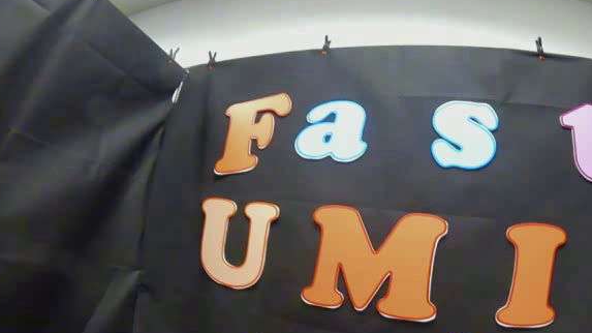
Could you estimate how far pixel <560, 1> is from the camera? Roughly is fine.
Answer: Pixel <560, 1> sits about 155 cm away.
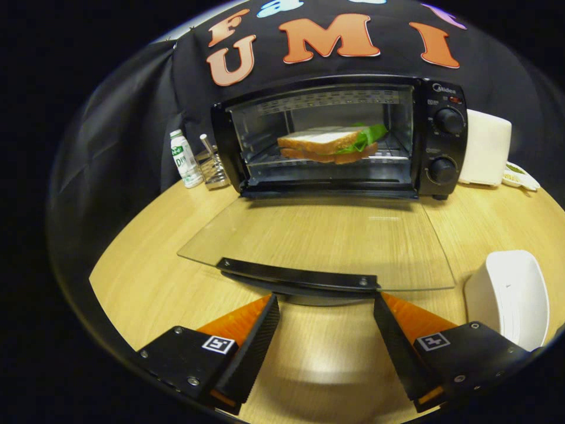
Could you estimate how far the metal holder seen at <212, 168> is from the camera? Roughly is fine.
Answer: The metal holder seen at <212, 168> sits about 43 cm away.
